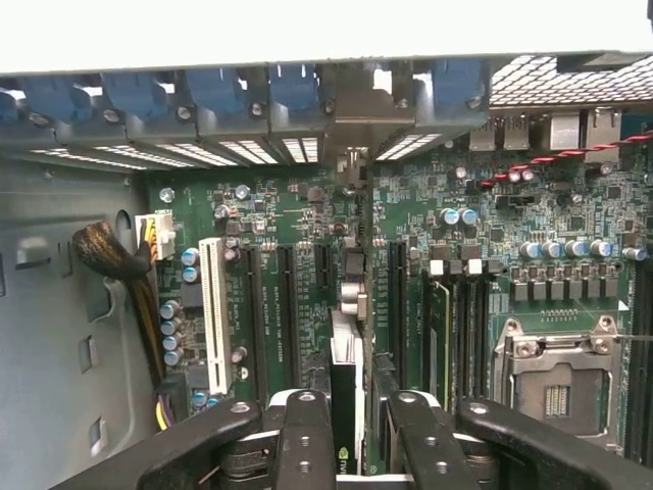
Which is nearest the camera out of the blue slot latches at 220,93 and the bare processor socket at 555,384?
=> blue slot latches
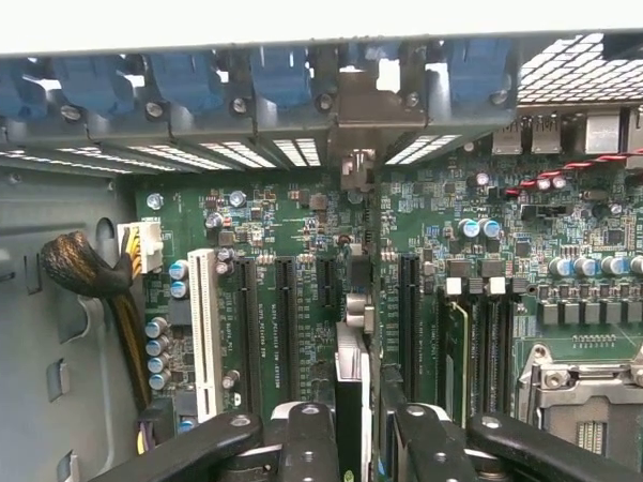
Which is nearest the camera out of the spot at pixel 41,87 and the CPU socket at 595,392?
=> spot at pixel 41,87
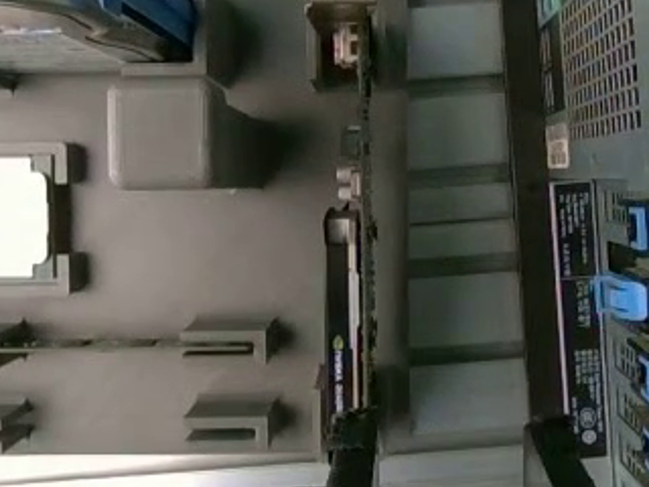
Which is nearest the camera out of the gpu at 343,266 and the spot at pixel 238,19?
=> gpu at 343,266
